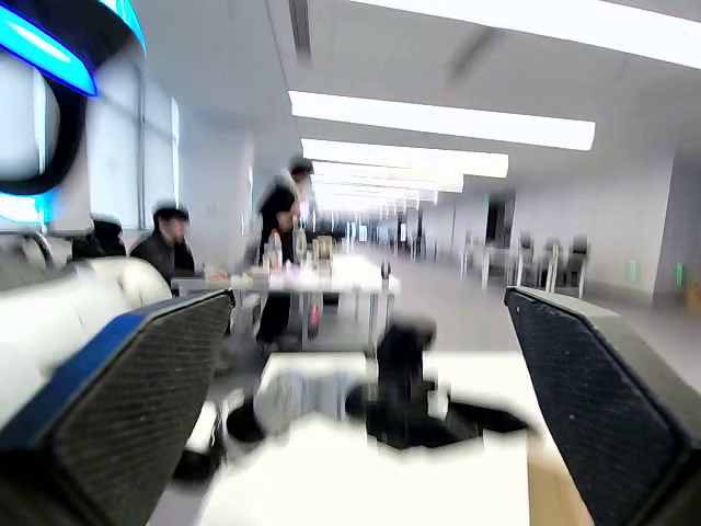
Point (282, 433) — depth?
about 0.372 m
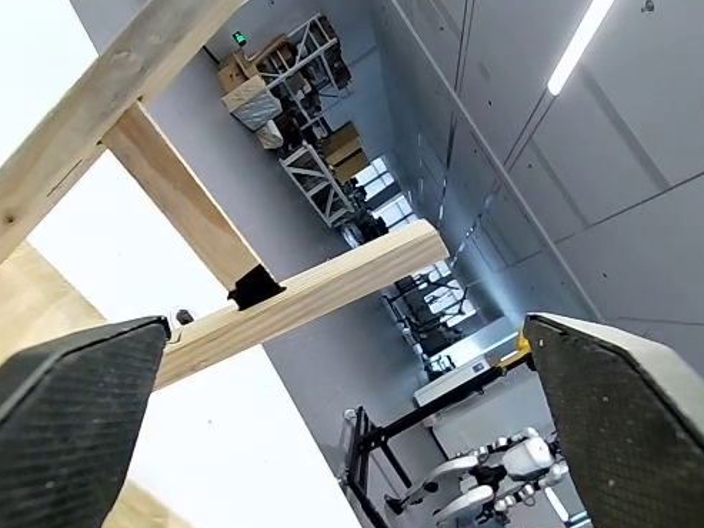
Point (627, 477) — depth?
about 0.065 m
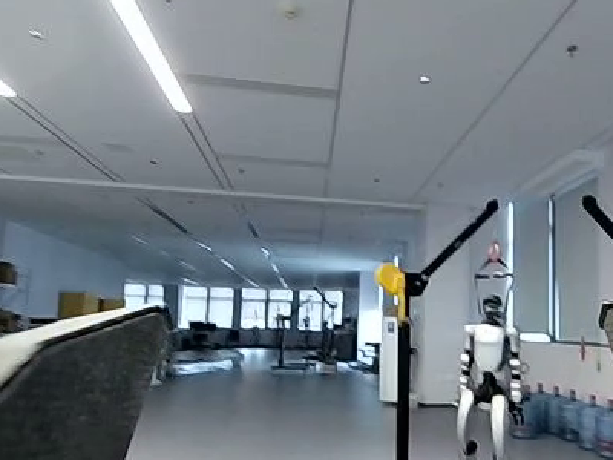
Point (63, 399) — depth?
about 0.069 m
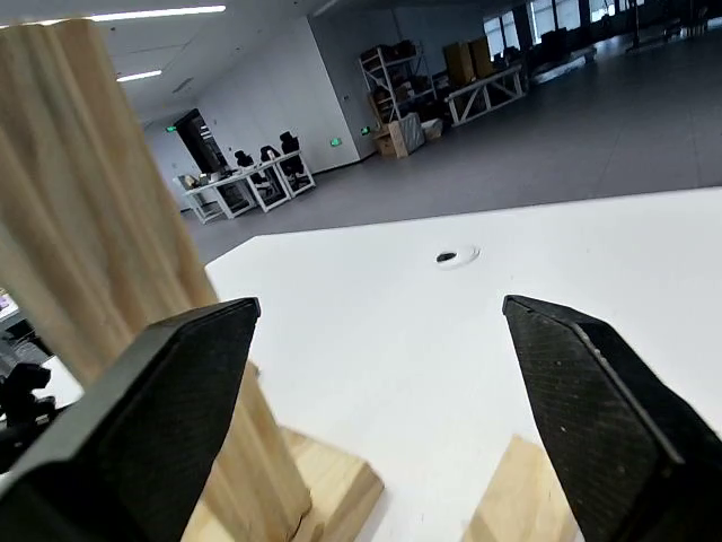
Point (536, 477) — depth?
about 0.176 m
